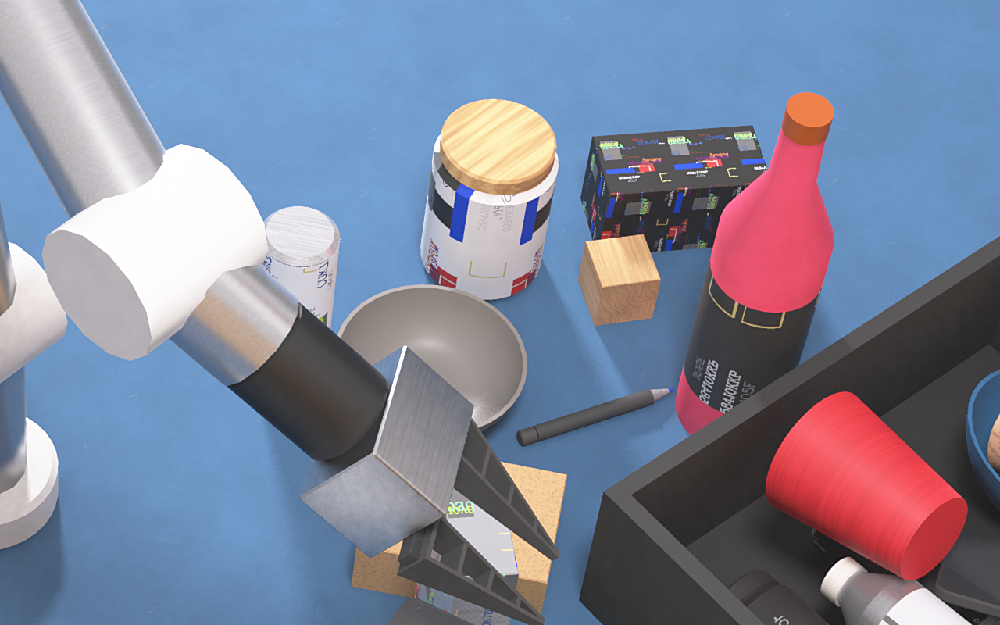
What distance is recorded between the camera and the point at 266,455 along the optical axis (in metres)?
2.023

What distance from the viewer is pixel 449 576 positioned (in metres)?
1.502

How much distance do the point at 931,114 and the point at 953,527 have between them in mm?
501

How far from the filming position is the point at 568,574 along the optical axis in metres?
1.987

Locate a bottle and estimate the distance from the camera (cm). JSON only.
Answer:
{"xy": [762, 274], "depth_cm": 193.0}

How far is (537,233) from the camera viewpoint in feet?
6.883

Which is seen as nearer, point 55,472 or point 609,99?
point 55,472

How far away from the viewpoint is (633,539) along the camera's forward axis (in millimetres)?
1882

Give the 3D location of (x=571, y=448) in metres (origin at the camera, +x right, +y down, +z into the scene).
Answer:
(0.049, 0.093, 2.056)

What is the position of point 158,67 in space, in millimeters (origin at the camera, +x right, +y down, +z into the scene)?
(-256, -183, 2246)

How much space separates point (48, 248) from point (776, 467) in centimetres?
62.3

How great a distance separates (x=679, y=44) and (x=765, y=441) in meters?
0.452

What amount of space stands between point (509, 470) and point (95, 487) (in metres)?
0.275

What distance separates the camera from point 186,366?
2.065m

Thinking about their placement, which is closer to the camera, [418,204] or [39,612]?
[39,612]

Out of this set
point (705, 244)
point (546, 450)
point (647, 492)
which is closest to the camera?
point (647, 492)

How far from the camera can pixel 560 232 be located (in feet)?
7.165

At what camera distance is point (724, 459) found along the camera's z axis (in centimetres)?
195.3

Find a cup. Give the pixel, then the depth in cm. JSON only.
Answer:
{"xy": [865, 488], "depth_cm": 187.8}
